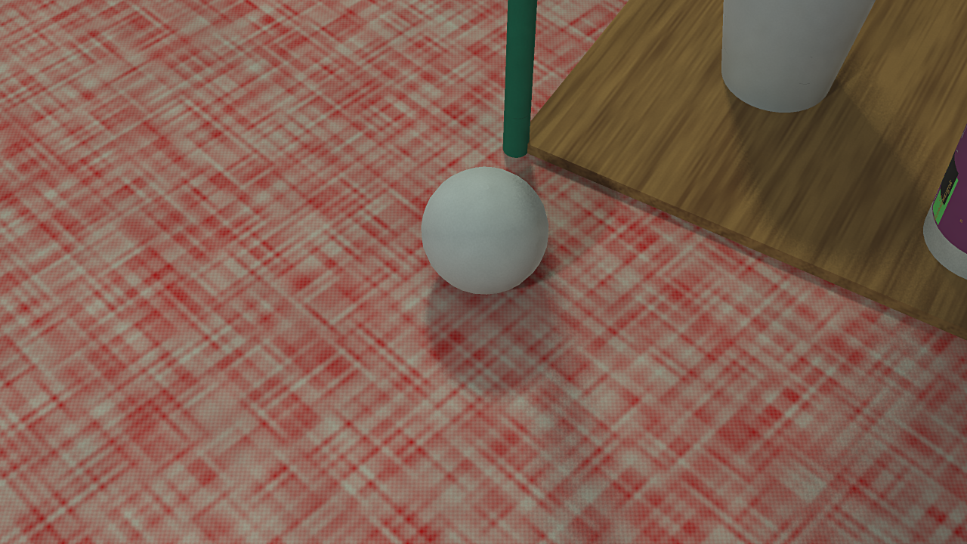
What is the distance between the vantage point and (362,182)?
1.995ft

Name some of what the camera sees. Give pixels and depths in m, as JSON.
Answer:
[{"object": "ball", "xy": [484, 230], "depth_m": 0.523}]

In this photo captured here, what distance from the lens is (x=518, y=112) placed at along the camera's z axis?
59.5 centimetres

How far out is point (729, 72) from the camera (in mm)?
635

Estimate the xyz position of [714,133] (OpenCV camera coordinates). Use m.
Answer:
(0.116, -0.070, 0.623)

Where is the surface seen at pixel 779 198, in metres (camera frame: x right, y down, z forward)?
(0.142, -0.035, 0.596)

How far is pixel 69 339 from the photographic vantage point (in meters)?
0.547

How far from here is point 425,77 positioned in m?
0.656

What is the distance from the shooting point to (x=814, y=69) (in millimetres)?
606

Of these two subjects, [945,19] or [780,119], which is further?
[945,19]

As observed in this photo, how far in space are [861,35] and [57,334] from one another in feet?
1.449

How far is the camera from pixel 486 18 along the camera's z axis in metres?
0.687

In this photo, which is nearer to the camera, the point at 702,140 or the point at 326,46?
the point at 702,140

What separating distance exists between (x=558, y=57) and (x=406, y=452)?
256mm

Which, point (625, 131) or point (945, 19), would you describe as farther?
point (945, 19)

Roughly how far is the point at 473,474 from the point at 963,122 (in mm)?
320

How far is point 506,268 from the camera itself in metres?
0.531

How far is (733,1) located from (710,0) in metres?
0.094
